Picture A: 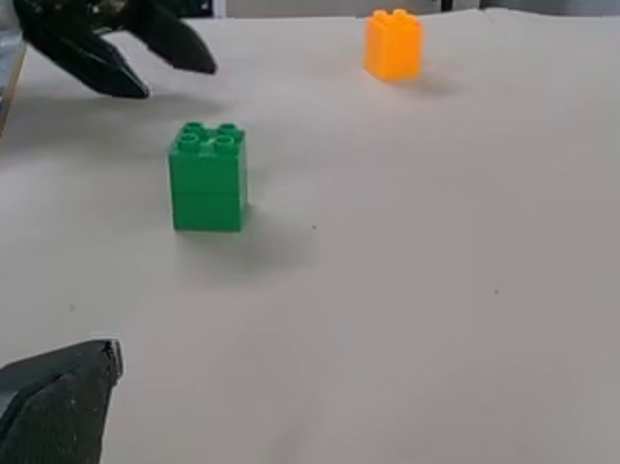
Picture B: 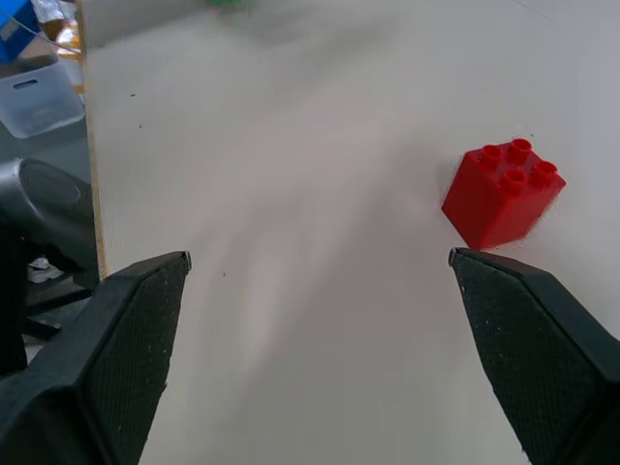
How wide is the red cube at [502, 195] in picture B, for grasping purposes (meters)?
0.048

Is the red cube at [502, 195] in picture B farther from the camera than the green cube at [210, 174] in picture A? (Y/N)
N

